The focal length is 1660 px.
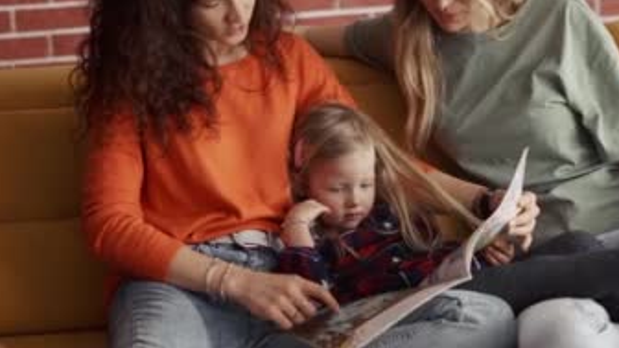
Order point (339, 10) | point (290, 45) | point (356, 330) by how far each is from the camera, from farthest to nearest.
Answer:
point (339, 10) > point (290, 45) > point (356, 330)

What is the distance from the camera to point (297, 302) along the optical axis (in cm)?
245

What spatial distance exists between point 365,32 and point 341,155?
16.6 inches

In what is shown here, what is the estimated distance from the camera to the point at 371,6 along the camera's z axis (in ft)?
13.8

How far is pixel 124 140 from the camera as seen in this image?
2615 millimetres

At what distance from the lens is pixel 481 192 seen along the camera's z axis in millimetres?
2761

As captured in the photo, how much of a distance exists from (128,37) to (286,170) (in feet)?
1.10

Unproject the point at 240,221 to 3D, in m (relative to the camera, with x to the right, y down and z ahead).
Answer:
(-0.11, 0.08, 2.63)

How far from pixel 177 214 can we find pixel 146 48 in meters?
0.27

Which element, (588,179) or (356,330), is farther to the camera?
(588,179)

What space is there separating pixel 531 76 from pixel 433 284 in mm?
592

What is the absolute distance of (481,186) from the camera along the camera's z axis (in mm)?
2794

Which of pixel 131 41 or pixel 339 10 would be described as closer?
pixel 131 41

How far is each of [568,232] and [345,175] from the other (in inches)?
15.2

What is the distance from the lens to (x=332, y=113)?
8.80 ft

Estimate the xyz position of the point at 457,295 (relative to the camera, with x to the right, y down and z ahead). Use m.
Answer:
(0.22, 0.18, 2.51)

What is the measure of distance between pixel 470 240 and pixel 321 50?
30.0 inches

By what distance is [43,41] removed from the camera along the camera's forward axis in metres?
4.08

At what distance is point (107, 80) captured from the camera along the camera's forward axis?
265 cm

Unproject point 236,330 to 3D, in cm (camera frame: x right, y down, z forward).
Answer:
(-11, 24, 255)

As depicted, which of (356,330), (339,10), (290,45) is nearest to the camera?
(356,330)

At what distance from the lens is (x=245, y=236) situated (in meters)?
2.62
